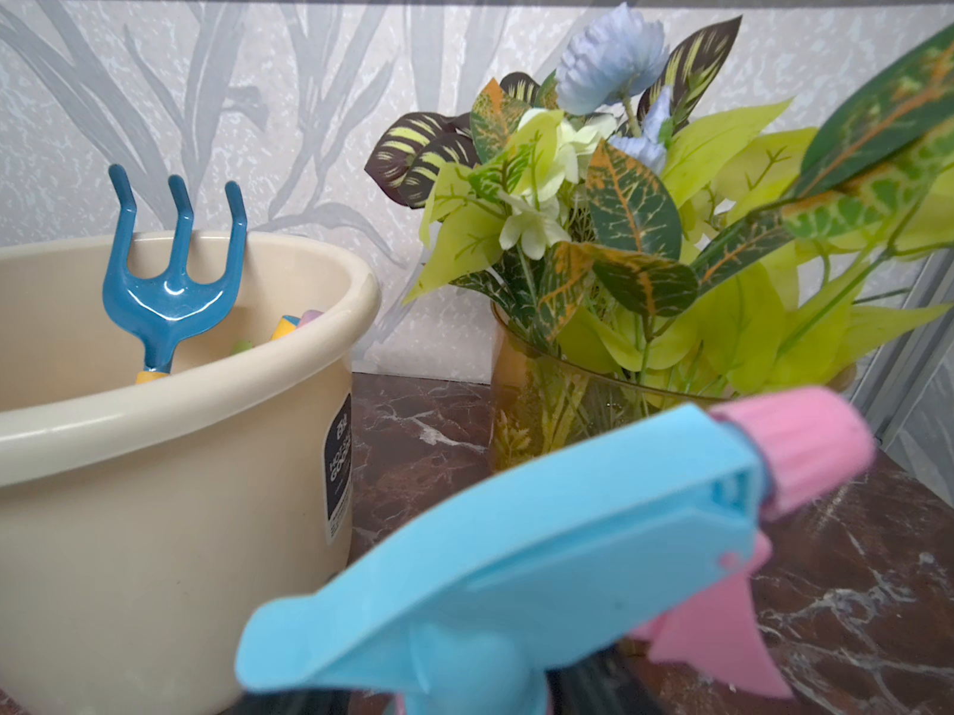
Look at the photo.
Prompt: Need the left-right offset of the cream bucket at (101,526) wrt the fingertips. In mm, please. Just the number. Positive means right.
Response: -100

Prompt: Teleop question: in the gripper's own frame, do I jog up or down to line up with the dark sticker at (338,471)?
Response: down

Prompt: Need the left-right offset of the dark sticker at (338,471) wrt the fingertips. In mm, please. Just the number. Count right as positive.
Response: -53

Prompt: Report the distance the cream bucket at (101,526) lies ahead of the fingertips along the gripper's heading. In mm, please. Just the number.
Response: 20

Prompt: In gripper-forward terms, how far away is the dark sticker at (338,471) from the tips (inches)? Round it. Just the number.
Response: 4

